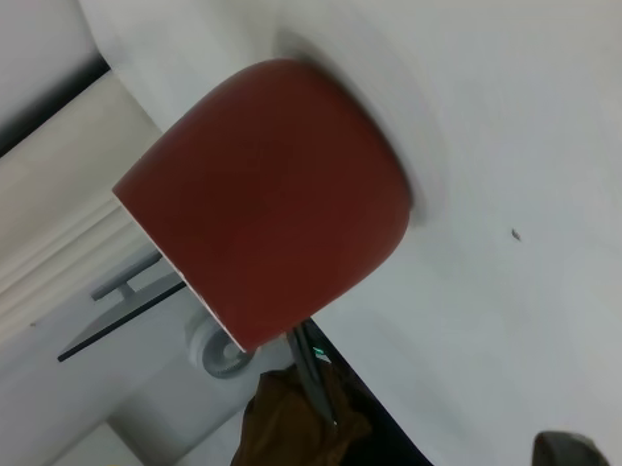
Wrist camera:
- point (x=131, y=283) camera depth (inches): 93.0
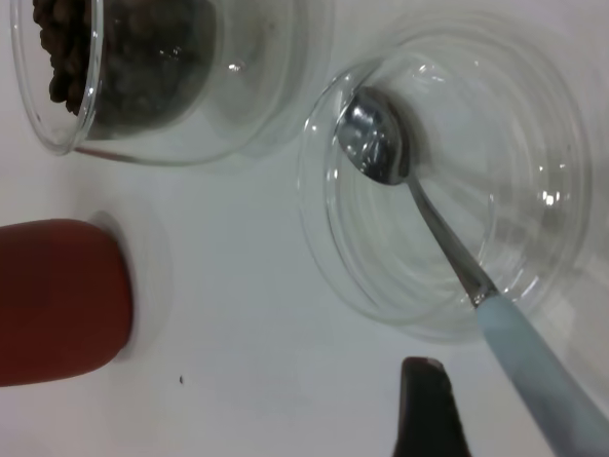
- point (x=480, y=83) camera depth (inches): 6.7
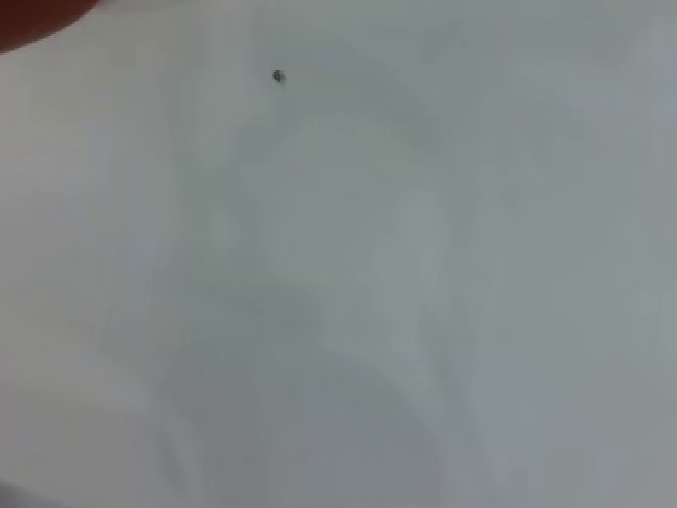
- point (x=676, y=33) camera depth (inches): 9.9
